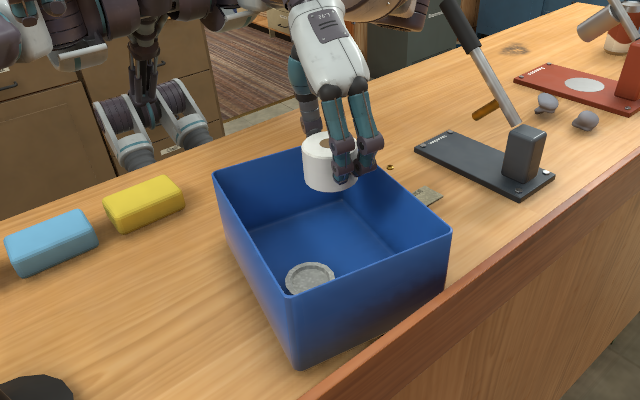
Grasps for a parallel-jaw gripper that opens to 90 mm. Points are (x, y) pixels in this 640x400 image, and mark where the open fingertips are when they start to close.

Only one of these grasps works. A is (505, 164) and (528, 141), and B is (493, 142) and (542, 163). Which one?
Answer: B

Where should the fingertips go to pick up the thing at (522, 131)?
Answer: [[502, 141], [545, 157]]

